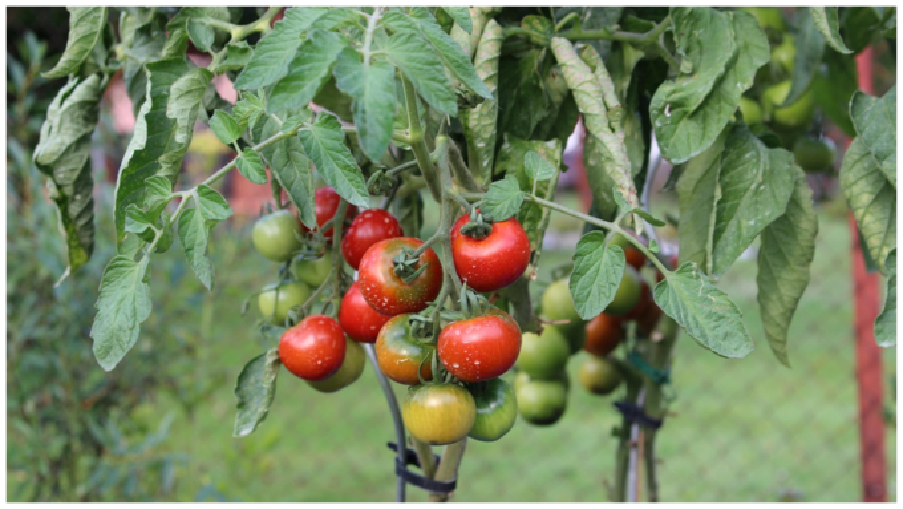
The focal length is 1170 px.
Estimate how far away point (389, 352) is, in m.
0.82
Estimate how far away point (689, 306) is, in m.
0.79
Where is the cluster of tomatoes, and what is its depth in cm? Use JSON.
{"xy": [404, 315], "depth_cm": 83.2}
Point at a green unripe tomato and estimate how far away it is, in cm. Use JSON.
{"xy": [493, 409], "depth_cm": 85.1}
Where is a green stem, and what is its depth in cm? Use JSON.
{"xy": [420, 141], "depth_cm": 78.3}
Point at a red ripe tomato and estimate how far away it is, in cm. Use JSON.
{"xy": [392, 283], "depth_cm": 81.7}
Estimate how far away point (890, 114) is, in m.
0.94
